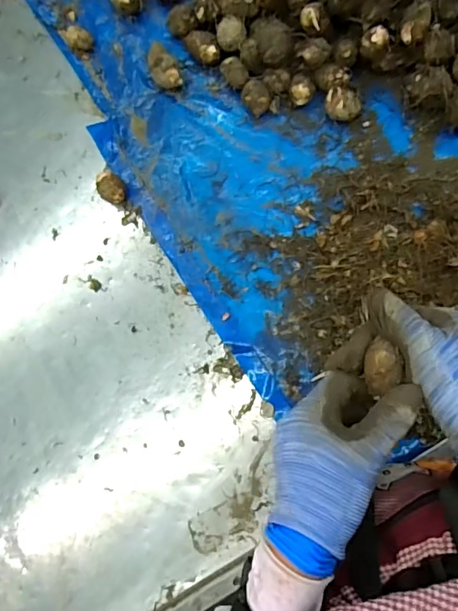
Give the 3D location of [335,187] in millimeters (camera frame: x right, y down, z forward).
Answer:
(126, -140, 567)

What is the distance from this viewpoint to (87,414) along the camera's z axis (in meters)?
0.59

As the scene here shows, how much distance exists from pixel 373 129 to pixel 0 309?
52.1 cm

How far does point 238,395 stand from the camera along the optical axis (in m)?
0.56

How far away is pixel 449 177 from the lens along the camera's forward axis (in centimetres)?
55.4

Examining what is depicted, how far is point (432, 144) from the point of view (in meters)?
0.56

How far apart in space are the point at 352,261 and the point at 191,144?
0.827ft

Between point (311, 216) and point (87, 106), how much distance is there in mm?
334

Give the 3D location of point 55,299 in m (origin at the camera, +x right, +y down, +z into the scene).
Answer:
(-0.223, -0.007, 0.611)

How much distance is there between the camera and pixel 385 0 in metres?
0.51

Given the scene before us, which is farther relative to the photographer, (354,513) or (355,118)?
(355,118)

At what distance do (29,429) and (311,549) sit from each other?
1.363 ft

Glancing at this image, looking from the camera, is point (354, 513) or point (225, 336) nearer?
point (354, 513)

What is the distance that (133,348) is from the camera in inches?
23.25

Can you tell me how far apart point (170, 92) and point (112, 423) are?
0.43 metres

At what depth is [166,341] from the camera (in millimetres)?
588

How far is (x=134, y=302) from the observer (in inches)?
23.51

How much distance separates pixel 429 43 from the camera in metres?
0.52

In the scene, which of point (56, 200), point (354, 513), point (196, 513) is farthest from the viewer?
point (56, 200)

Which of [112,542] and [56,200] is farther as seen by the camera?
[56,200]

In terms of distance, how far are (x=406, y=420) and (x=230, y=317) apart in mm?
282

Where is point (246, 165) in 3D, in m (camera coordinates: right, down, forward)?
(0.021, -0.174, 0.594)

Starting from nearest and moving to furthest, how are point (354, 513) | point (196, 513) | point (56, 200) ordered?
point (354, 513) → point (196, 513) → point (56, 200)
